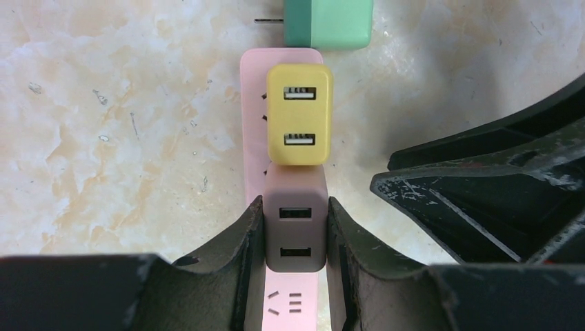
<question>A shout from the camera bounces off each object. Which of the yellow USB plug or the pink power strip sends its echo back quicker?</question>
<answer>the yellow USB plug</answer>
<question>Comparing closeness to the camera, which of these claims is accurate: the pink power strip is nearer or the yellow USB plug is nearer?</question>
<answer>the yellow USB plug is nearer</answer>
